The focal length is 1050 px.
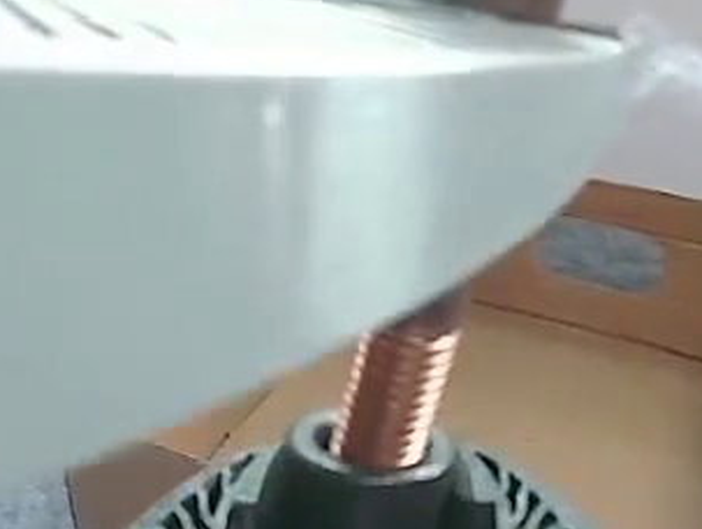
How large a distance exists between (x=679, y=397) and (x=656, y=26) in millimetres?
160

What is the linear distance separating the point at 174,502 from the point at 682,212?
28.4 cm

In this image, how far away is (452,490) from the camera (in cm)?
11.1

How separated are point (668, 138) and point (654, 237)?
9.7cm

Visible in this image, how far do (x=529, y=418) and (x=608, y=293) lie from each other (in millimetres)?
61

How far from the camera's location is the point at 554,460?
0.343 meters

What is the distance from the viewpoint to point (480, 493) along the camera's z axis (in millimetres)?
111

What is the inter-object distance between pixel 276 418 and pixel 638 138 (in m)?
0.208

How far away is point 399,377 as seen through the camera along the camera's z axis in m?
0.107

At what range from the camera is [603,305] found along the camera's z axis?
0.392 meters

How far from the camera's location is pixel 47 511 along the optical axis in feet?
1.134

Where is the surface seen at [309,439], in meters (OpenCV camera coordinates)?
(-0.004, 0.018, 0.113)

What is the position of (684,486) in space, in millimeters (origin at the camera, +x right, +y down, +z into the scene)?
(106, 71, 328)

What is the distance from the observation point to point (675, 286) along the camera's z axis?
0.373 m

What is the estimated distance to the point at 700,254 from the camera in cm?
36.2

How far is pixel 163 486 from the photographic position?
0.842 feet

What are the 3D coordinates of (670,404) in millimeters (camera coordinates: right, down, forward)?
(113, 50, 364)

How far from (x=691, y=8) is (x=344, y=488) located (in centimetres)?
36.6
